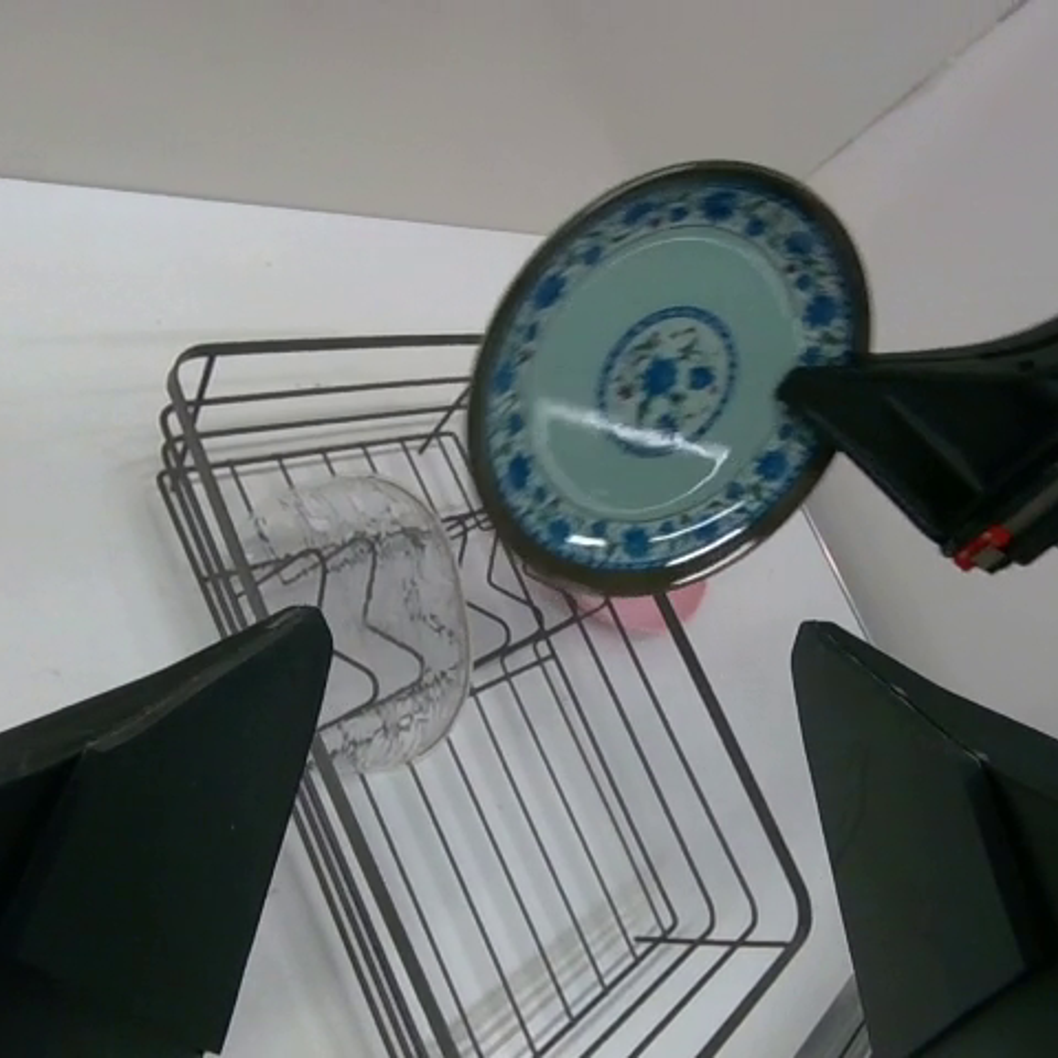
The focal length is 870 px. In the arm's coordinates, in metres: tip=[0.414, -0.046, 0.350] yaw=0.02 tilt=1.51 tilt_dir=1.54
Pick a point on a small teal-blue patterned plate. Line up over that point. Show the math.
Small teal-blue patterned plate: pixel (638, 450)
Spot straight below the gripper: (67, 917)
Error right in the image ~ 0.082 m
Error up in the image ~ 0.126 m
Image right, in the arm's axes = (cos(yaw), sin(yaw)) = (cos(0.02), sin(0.02)) = (1.000, 0.020)
Image up, in the arm's axes = (-sin(yaw), cos(yaw)) = (-0.020, 1.000)
Move = error right * image right + error up * image up = 0.082 * (1.000, 0.020) + 0.126 * (-0.020, 1.000) = (0.079, 0.128) m
New position = tip + move = (0.414, -0.046) + (0.079, 0.128) = (0.493, 0.082) m
Length of the move = sqrt(0.079**2 + 0.128**2) = 0.150 m
Lined up before the move (within 0.02 m)? 0.150 >= 0.02, so no
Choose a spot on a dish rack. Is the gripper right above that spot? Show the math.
Dish rack: pixel (574, 882)
Spot straight below the gripper: (67, 917)
Error right in the image ~ 0.275 m
Error up in the image ~ 0.057 m
Image right, in the arm's axes = (cos(yaw), sin(yaw)) = (cos(0.02), sin(0.02)) = (1.000, 0.020)
Image up, in the arm's axes = (-sin(yaw), cos(yaw)) = (-0.020, 1.000)
Move = error right * image right + error up * image up = 0.275 * (1.000, 0.020) + 0.057 * (-0.020, 1.000) = (0.274, 0.062) m
New position = tip + move = (0.414, -0.046) + (0.274, 0.062) = (0.688, 0.016) m
Length of the move = sqrt(0.274**2 + 0.062**2) = 0.281 m
Lined up (within 0.02 m)? 0.281 >= 0.02, so no
